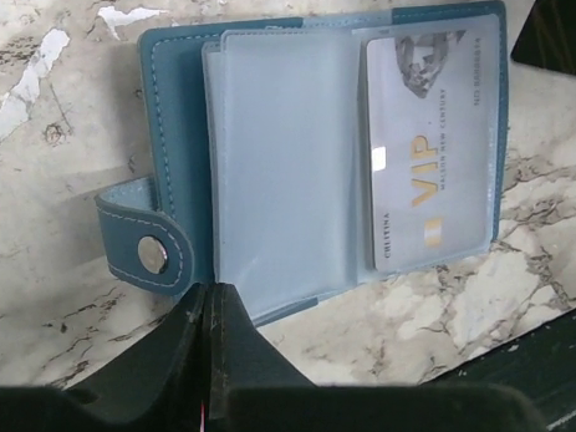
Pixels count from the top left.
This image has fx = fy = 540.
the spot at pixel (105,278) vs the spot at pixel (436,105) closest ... The spot at pixel (105,278)
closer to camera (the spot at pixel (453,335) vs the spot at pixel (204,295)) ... The spot at pixel (204,295)
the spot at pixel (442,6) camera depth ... 21.1cm
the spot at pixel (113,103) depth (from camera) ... 16.0cm
